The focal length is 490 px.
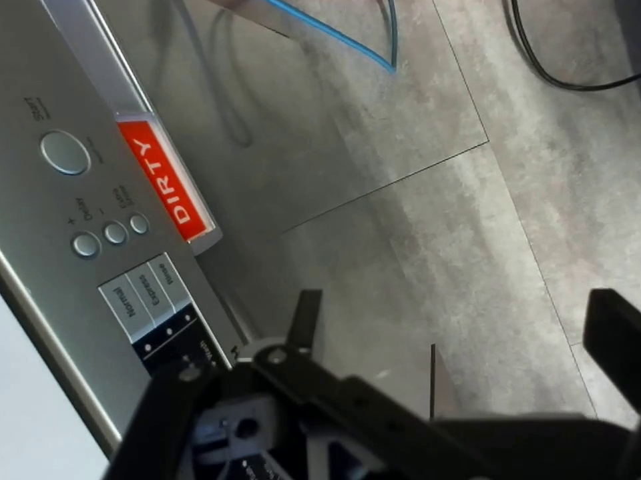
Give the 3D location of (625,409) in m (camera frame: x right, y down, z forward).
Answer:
(0.636, 0.354, 0.968)

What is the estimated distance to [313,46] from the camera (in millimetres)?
923

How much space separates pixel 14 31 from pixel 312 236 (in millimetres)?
789

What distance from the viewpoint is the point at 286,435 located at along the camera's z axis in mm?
119

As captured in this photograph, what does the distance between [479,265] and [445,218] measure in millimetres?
119

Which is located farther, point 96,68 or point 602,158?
point 602,158

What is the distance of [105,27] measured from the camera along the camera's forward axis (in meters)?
0.30

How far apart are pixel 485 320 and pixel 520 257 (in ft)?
0.49

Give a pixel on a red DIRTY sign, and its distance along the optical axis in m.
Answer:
(165, 179), 0.303 m

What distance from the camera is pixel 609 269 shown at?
0.91 metres

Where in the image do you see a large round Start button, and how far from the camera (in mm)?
[66,152], 233 mm

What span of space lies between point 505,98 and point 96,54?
0.77 m

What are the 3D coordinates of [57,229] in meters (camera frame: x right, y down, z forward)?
(-0.109, -0.005, 0.216)

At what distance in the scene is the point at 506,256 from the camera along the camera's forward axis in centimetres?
94.3

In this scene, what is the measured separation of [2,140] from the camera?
211 millimetres

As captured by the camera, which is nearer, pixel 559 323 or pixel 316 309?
pixel 316 309

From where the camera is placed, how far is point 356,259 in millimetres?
1003

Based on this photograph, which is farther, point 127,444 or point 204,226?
point 204,226

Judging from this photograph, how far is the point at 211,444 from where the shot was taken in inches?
4.43
